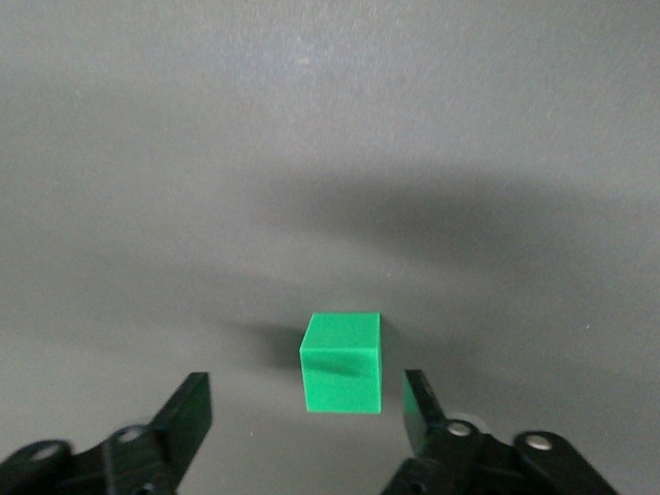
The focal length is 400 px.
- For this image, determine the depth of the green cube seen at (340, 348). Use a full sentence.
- The camera depth at the green cube seen at (340, 348) is 17.4 cm.
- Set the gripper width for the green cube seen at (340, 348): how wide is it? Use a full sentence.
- The true width of the green cube seen at (340, 348) is 3.5 cm.
